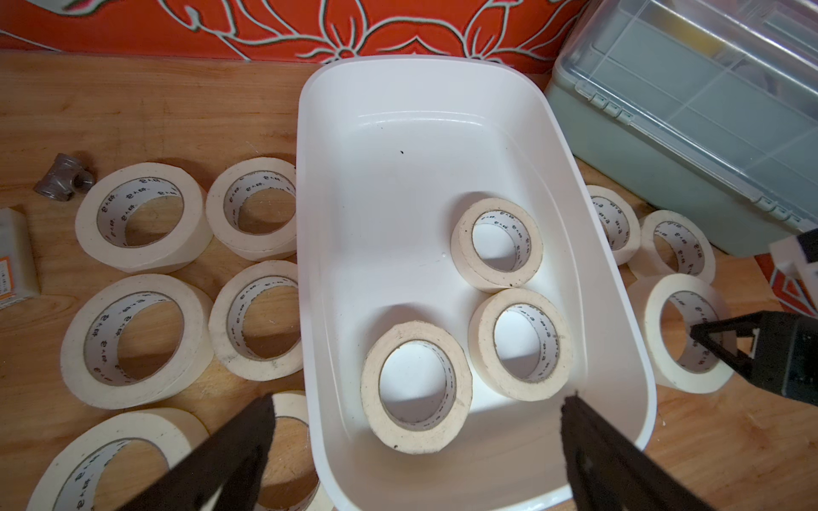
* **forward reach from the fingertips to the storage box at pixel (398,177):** 346 mm.
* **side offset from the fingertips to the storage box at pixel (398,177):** Left: 19 mm.
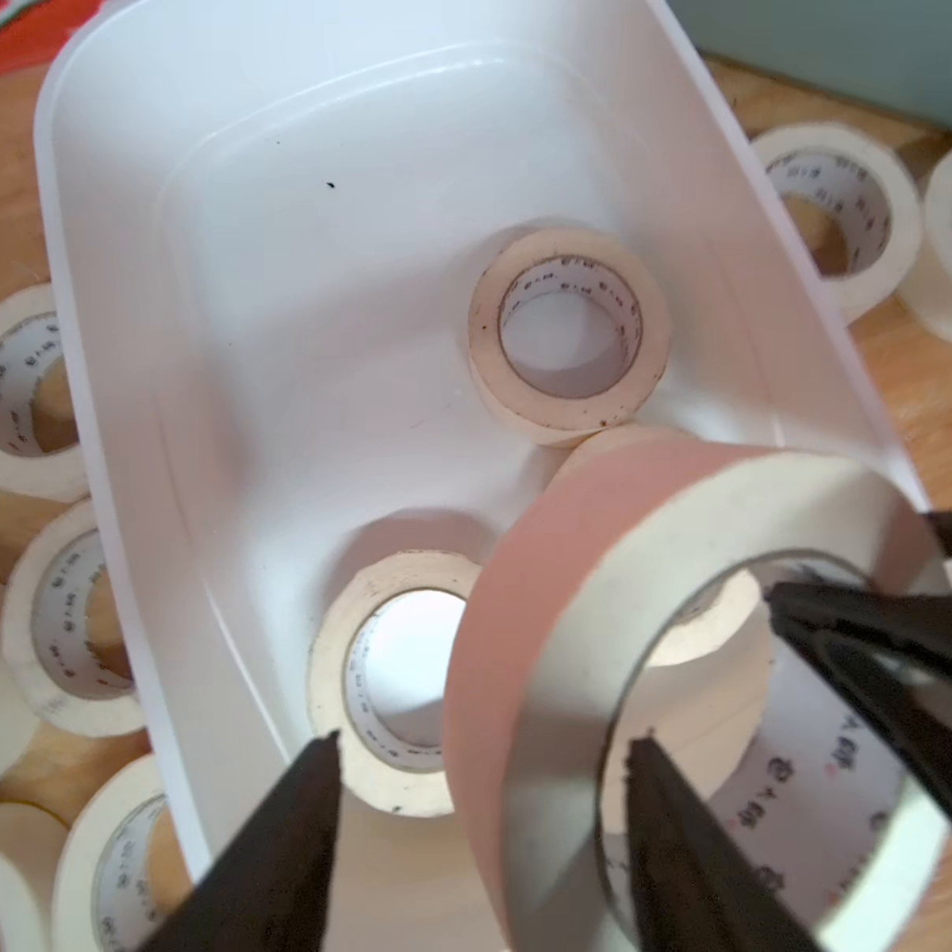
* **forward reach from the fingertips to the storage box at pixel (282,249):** 305 mm.
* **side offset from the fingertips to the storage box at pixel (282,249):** Left: 124 mm.
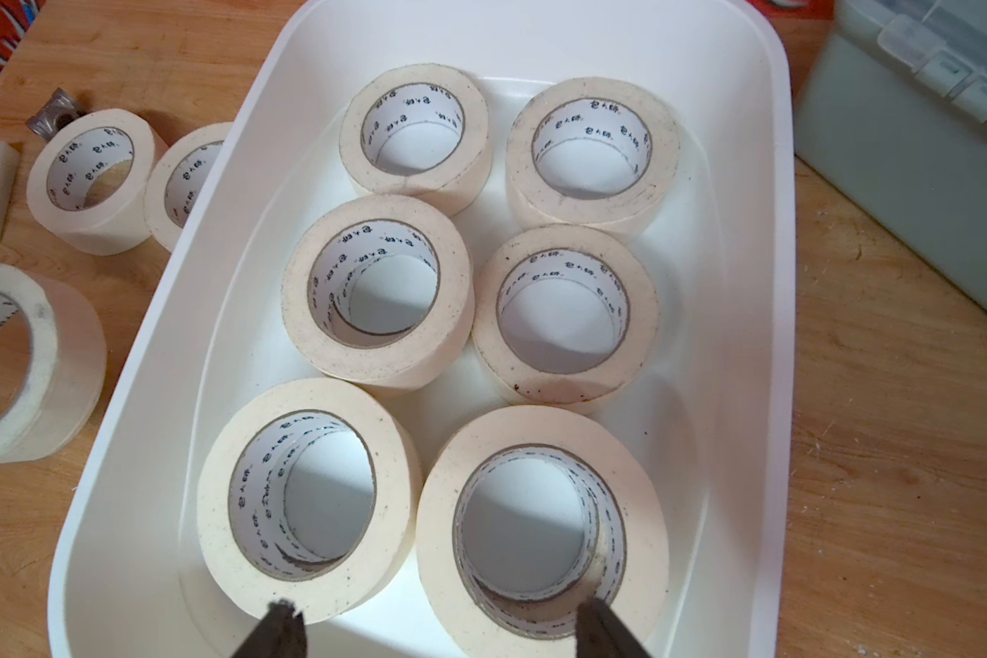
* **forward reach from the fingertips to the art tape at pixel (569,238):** 250 mm.
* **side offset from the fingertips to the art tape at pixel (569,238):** Right: 85 mm.
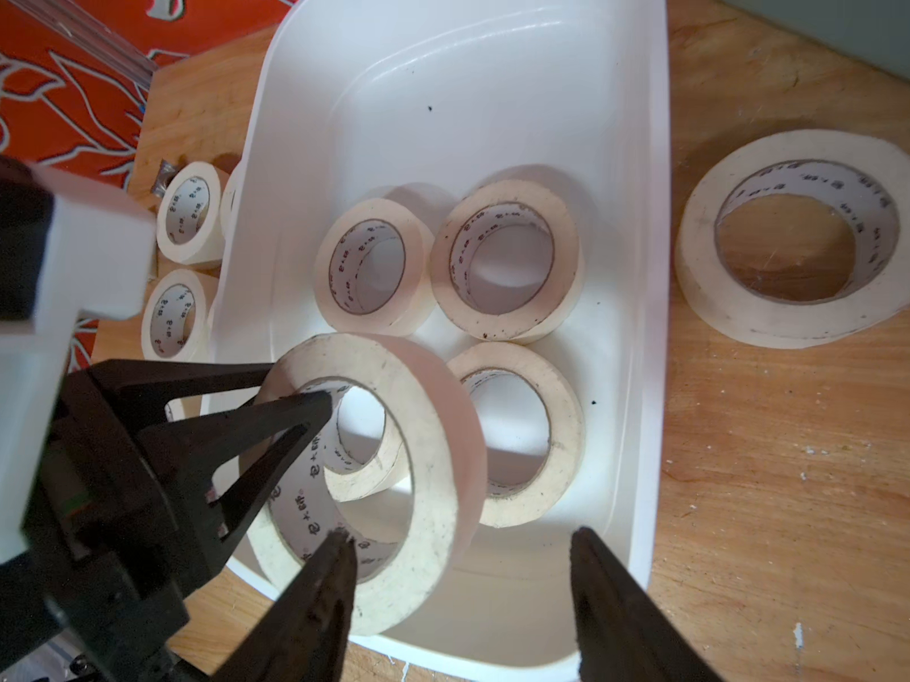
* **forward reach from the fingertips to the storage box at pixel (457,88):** 368 mm.
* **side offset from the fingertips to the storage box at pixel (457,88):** Left: 6 mm.
